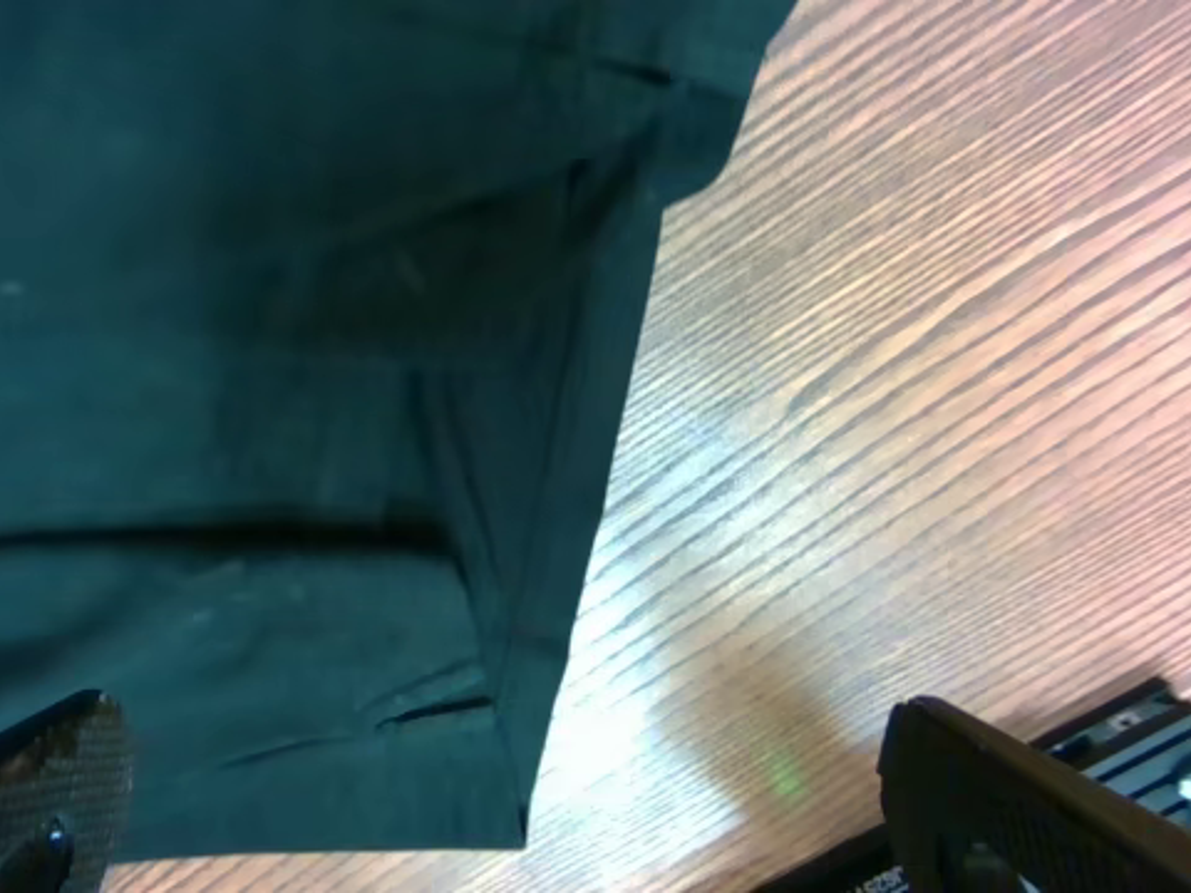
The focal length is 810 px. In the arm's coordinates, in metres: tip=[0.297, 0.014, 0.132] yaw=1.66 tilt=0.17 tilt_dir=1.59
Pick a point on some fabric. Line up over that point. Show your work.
Fabric: at (182, 264)
Where the gripper would land: (420, 352)
Error right in the image ≈ -0.060 m
Error up in the image ≈ 0.026 m
Image right, in the arm's axes = (cos(yaw), sin(yaw)) = (cos(1.66), sin(1.66)) = (-0.089, 0.996)
Image up, in the arm's axes = (-sin(yaw), cos(yaw)) = (-0.996, -0.089)
Move = error right × image right + error up × image up = -0.060 × (-0.089, 0.996) + 0.026 × (-0.996, -0.089) = (-0.021, -0.062) m
Target = tip + move = (0.297, 0.014) + (-0.021, -0.062) = (0.276, -0.048) m
Length of the move = √((-0.021)² + (-0.062)²) = 0.065 m
Already lined up (within 0.02 m)? 0.065 ≥ 0.02, so no
